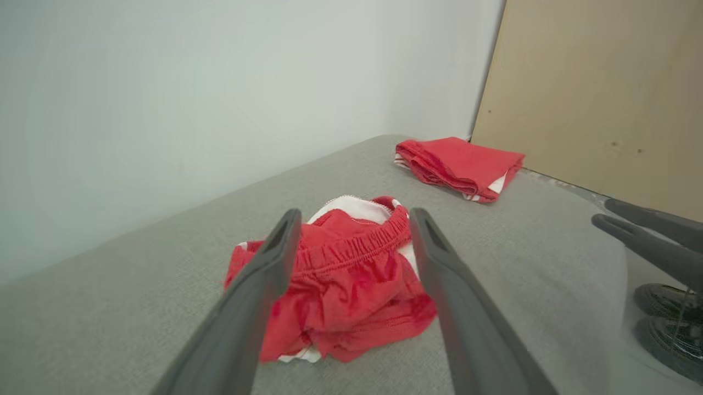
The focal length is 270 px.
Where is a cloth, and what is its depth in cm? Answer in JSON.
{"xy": [351, 236], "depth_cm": 20.0}
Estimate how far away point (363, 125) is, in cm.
79.0
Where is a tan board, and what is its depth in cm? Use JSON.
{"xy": [592, 92], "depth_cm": 95.0}
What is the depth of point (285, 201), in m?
0.40
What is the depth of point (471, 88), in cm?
118.5
